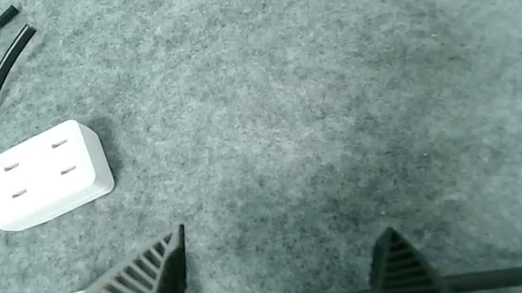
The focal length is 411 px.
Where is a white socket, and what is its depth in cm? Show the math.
Pixel: (42, 175)
Opposite edges: (21, 142), (56, 216)
Span in the image = sqrt((56 - 21)**2 + (216 - 142)**2) = 82 px
True span ~ 3.3 cm
Distance = focal length * true span / span in the image = 411 * 3.3 / 82 = 16.5 cm
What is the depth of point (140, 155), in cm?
17.5
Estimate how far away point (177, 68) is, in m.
0.182
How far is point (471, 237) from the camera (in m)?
0.141
